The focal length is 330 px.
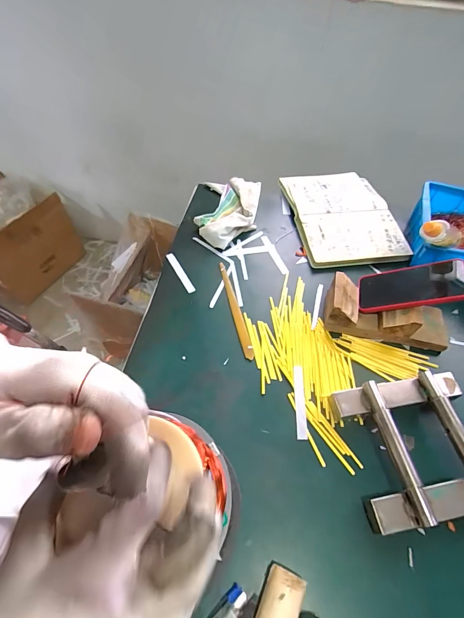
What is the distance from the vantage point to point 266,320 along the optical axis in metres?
0.584

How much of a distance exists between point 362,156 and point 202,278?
122.6 cm

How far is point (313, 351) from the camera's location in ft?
1.799

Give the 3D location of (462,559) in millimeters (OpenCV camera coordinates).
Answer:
(276, 299, 394)

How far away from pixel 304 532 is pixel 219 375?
0.236m

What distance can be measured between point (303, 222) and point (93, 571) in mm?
656

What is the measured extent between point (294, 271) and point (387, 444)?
1.135 ft

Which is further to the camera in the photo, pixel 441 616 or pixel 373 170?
pixel 373 170

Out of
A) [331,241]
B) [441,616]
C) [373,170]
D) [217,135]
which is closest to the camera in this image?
[441,616]

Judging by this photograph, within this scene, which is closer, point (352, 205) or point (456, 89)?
point (352, 205)

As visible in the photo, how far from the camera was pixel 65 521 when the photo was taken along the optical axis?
0.698 feet

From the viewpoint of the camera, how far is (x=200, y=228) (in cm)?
68.8

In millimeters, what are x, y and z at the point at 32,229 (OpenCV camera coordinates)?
(-764, -304, 1263)

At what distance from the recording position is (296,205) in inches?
28.88

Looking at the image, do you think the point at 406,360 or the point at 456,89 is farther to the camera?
the point at 456,89

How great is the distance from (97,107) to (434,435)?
74.62 inches

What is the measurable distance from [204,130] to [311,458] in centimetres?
168.1

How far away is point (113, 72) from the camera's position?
4.939 ft

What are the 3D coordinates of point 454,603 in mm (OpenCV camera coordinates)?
(251, 332, 371)

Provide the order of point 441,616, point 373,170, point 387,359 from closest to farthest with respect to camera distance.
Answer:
point 441,616 → point 387,359 → point 373,170

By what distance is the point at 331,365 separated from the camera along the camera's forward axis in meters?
0.532

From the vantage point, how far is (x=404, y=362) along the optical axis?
21.29 inches

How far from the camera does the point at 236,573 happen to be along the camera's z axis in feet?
1.254
